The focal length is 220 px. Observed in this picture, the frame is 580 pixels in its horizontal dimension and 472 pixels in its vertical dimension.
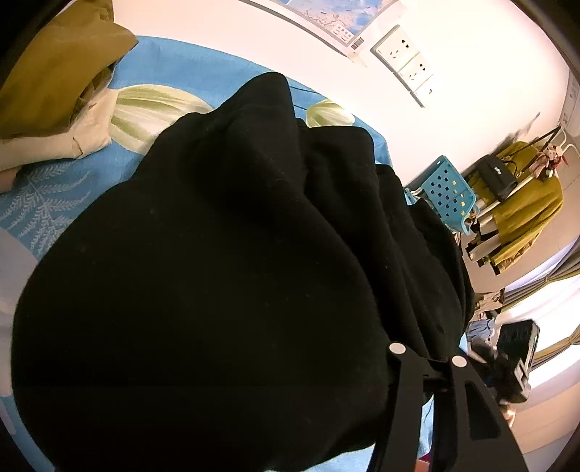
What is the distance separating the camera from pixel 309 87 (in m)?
0.334

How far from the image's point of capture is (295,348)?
69mm

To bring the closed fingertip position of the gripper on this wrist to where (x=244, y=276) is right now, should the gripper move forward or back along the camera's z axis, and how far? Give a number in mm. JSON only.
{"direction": "back", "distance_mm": 47}

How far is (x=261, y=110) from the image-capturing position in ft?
0.391

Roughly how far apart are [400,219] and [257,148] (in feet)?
0.677

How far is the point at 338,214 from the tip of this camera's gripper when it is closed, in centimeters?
6.4

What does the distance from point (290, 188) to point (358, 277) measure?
1.94 inches

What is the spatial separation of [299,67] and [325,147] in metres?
0.264

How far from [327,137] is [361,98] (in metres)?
0.334

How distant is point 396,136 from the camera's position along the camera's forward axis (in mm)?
515

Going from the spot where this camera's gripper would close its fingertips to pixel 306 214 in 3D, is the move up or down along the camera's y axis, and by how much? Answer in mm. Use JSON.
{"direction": "up", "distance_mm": 50}

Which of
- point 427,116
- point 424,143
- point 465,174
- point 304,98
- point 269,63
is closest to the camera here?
point 269,63

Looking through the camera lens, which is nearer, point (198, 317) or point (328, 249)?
point (198, 317)

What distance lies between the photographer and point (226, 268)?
0.083 metres

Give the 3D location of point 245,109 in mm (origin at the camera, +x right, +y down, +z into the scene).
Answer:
(-28, -85, 117)

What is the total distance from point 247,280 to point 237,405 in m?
0.046

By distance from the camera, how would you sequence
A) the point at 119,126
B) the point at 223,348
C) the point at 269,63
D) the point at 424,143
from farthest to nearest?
the point at 424,143 > the point at 269,63 > the point at 119,126 > the point at 223,348

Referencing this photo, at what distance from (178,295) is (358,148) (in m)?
0.166

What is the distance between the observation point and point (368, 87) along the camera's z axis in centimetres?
35.5

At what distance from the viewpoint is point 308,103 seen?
13.63 inches

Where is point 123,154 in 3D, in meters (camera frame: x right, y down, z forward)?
(-0.141, -0.080, 0.138)

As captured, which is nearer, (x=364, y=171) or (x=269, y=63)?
(x=364, y=171)

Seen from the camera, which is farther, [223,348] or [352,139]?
[352,139]

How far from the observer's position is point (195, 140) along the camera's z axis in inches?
4.98

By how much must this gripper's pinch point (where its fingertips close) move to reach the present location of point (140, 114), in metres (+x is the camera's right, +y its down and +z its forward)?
(-0.148, -0.168, 0.026)

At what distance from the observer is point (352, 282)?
0.288ft

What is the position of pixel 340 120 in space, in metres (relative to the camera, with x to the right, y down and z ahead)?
(0.105, -0.264, 0.401)
